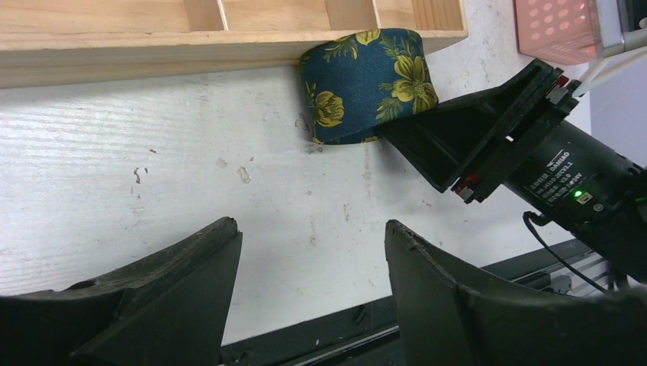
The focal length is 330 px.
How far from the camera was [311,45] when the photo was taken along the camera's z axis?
199 millimetres

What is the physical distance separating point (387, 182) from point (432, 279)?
217mm

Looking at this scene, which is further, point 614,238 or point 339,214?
point 339,214

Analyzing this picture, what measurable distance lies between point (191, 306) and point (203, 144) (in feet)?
0.43

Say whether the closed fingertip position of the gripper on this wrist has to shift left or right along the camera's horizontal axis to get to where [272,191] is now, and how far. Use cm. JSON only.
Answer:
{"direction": "left", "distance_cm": 2.9}

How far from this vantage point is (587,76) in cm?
19.0

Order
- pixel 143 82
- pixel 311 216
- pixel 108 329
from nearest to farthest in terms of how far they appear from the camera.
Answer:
pixel 108 329 → pixel 143 82 → pixel 311 216

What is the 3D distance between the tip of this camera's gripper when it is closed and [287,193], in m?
0.09

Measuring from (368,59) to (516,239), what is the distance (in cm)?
35.7

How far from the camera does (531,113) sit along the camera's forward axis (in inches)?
7.87

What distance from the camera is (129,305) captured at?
0.213ft

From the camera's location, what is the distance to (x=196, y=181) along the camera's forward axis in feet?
0.66

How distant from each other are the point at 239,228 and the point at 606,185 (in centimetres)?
22.5

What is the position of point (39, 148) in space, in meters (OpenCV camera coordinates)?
(-0.137, -0.019, 0.159)

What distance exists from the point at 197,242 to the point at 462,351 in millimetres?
82

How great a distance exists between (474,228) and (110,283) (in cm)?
37.4

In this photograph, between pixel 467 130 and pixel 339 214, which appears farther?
pixel 339 214

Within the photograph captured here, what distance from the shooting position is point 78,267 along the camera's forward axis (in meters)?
0.17

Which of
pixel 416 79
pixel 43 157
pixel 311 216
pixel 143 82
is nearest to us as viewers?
pixel 43 157

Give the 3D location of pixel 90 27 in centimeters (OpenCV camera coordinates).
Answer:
(-11.9, -8.2, 16.8)

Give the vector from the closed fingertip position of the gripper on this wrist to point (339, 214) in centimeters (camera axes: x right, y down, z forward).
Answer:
(2.0, 0.5, 11.5)

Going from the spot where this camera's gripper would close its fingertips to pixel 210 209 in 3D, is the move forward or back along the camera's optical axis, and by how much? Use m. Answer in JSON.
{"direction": "forward", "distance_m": 0.056}

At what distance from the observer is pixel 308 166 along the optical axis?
247 millimetres

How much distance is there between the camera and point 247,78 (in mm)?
221

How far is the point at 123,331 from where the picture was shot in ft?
0.21

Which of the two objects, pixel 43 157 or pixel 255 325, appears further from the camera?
pixel 255 325

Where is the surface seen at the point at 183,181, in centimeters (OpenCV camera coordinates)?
(-8.3, -0.3, 19.7)
